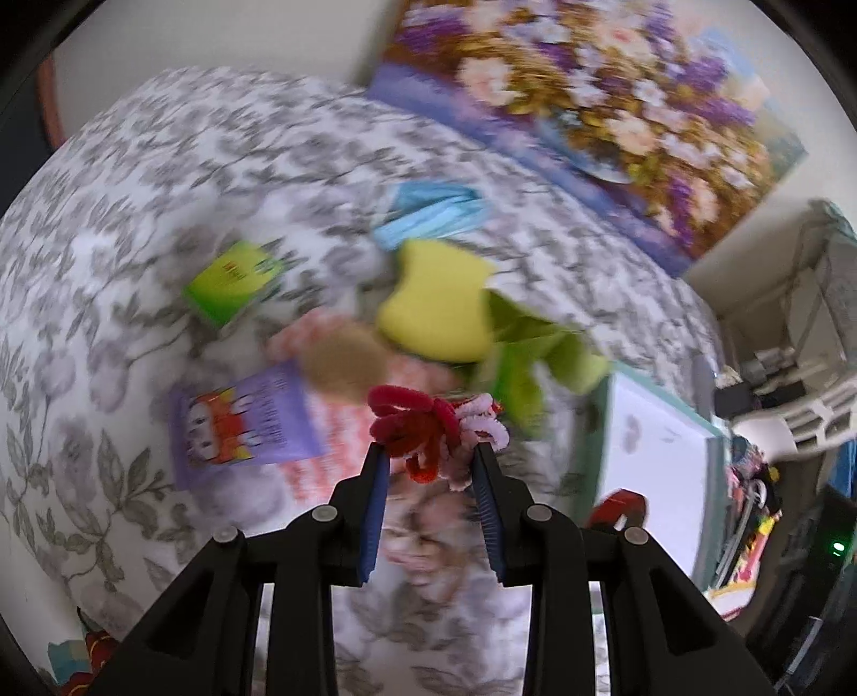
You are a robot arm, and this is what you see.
In reality, the yellow sponge at column 435, row 315 is 2.6 inches wide.
As for the flower painting at column 623, row 116 and the blue cloth at column 427, row 209, the farther away is the flower painting.
Relative to the camera, the yellow sponge at column 435, row 315 sits at a depth of 8.3 inches.
